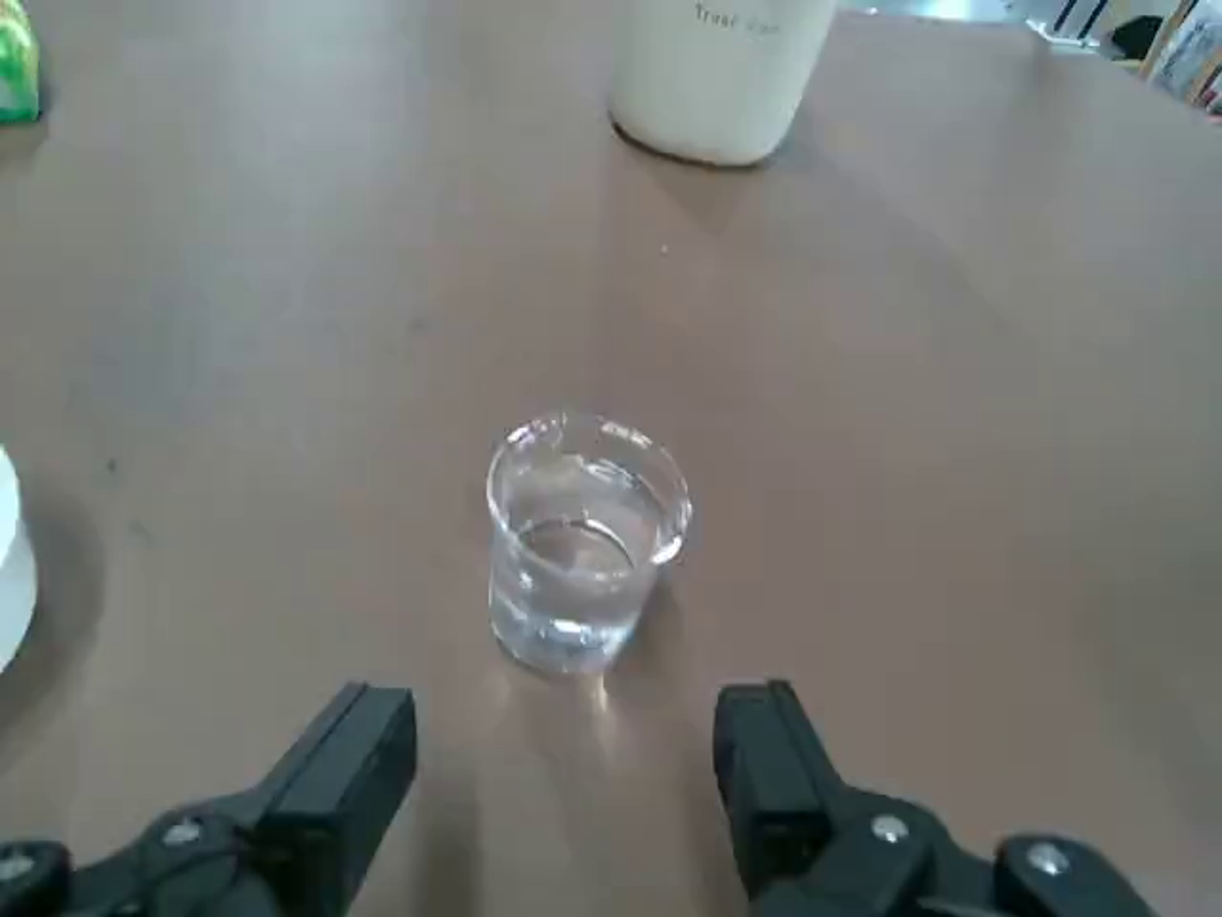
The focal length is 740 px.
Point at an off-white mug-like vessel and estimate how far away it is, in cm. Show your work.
Pixel: (722, 65)
Opposite edges: (611, 84), (806, 84)
Size in pixels = 806 − 611 = 195 px
Physical size ≈ 12.2 cm
Depth = focal length × physical size ÷ size in pixels = 740 × 12.2 ÷ 195 = 46.3 cm
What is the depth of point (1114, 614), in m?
0.309
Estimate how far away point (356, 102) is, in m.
0.465
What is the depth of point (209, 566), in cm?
25.3
